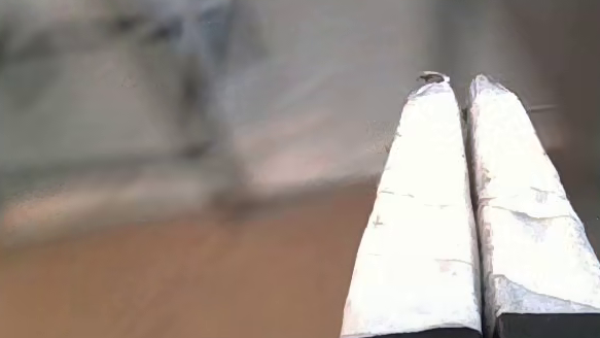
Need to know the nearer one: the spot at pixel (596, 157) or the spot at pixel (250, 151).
the spot at pixel (596, 157)
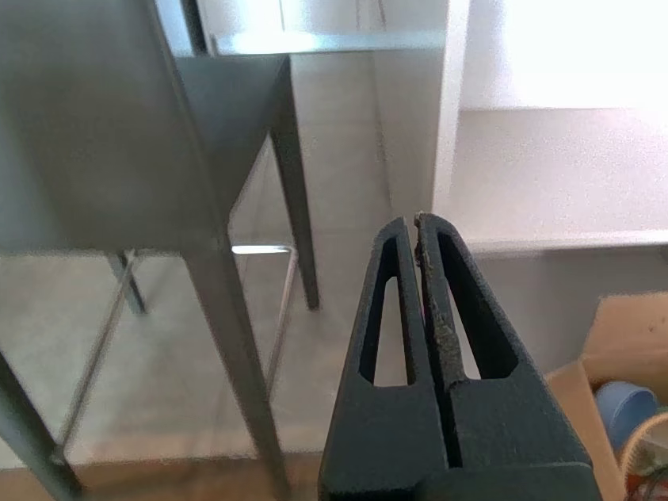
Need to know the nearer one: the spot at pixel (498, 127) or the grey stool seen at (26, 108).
the grey stool seen at (26, 108)
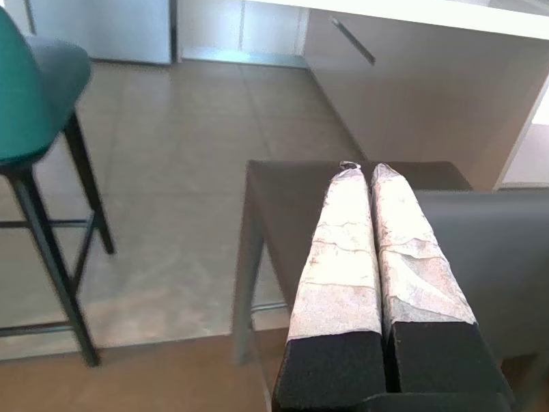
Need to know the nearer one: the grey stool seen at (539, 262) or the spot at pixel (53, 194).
the grey stool seen at (539, 262)
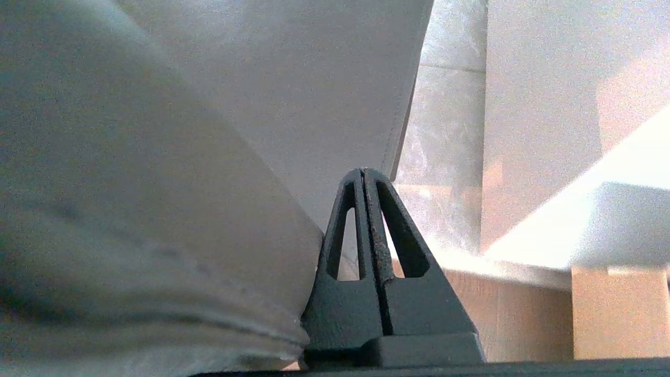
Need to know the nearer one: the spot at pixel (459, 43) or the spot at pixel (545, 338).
the spot at pixel (545, 338)
